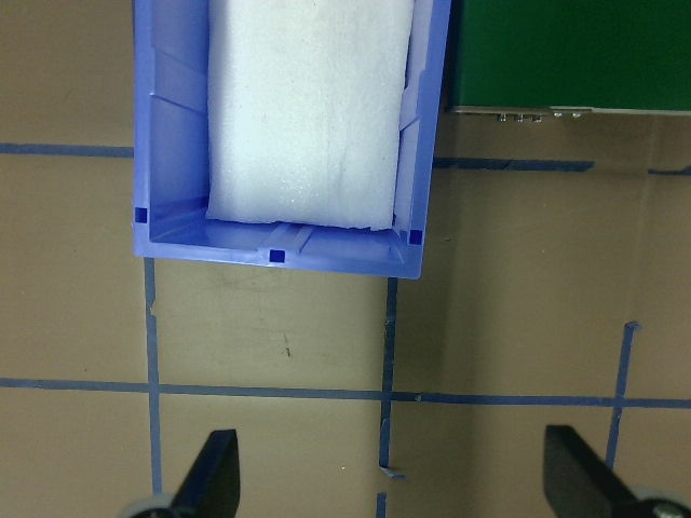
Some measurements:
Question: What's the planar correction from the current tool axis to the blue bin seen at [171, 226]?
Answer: Left: 0.149 meters / up: 0.059 meters.

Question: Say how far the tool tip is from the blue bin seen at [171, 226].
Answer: 0.279 meters.

